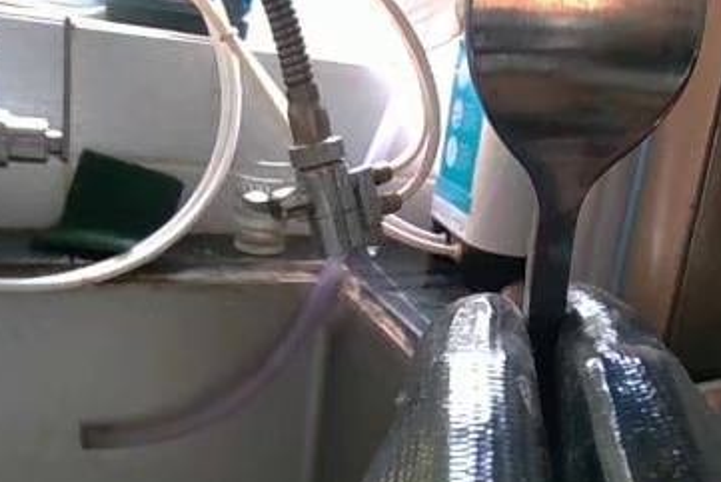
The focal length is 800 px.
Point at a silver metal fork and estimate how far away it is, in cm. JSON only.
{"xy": [582, 33], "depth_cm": 9.6}
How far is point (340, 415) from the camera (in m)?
0.494
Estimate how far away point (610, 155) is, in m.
0.100
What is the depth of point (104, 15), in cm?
50.4
